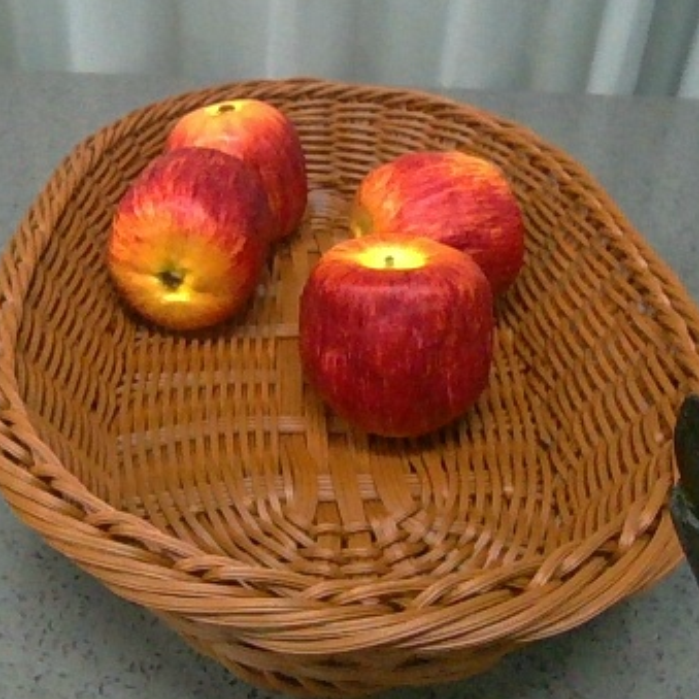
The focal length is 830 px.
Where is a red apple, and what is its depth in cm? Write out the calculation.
Pixel: (246, 128)
Edge pixels: (201, 108), (307, 203)
Apparent size = √((307 - 201)² + (203 - 108)²) = 142 px
Physical size ≈ 6.8 cm
Distance from the camera = focal length · physical size / apparent size = 830 · 6.8 / 142 = 39.7 cm
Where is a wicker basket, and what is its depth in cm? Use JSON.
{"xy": [333, 561], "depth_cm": 24.6}
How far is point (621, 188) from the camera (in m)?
0.507
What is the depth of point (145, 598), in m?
0.180
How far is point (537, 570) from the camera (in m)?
0.185
